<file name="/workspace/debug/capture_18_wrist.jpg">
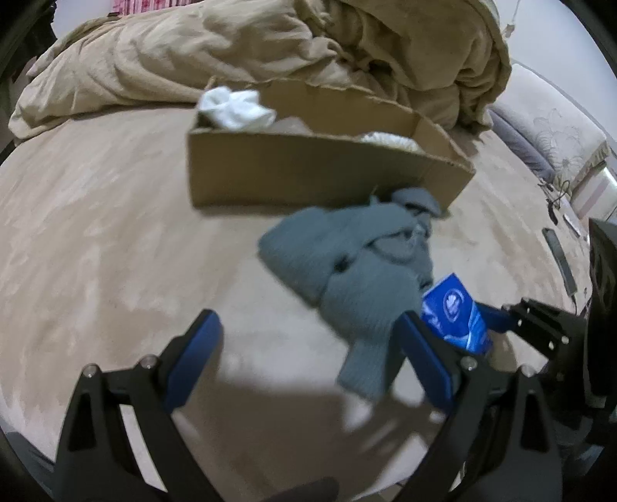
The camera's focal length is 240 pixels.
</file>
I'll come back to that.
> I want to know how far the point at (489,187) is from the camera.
0.327 metres
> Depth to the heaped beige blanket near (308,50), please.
0.252 metres
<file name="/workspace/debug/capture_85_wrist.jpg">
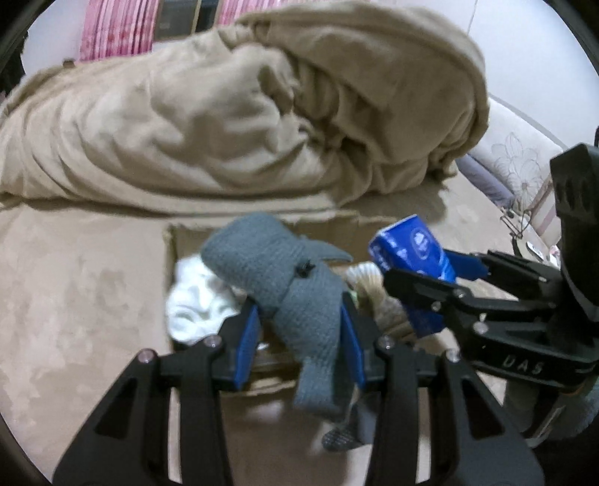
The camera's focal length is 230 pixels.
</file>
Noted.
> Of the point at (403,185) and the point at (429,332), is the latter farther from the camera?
no
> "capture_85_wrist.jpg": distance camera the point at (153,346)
0.148 metres
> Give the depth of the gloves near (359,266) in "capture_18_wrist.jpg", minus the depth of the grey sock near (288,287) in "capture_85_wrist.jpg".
0.022 metres
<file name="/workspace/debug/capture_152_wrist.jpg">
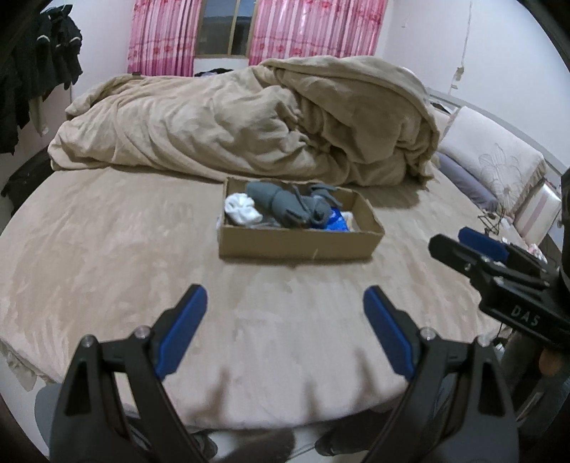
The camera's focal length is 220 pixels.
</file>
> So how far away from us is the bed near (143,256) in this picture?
0.277 metres
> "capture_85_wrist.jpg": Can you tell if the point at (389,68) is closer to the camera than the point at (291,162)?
yes
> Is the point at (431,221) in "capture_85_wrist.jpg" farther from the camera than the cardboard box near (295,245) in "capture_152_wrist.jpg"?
yes
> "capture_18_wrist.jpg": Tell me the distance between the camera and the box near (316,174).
0.160 metres
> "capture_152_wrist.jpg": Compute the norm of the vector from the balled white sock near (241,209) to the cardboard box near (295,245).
0.091 metres
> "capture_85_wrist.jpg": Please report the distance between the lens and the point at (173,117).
0.203 metres
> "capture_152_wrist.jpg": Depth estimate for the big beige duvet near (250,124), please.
0.405 metres
